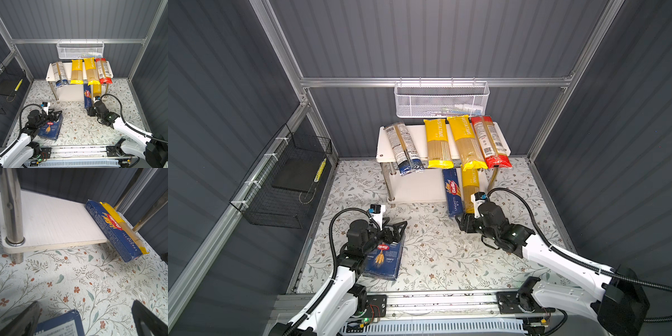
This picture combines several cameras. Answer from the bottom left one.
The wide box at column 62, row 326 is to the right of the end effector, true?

no

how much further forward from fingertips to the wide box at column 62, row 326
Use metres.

0.010 m

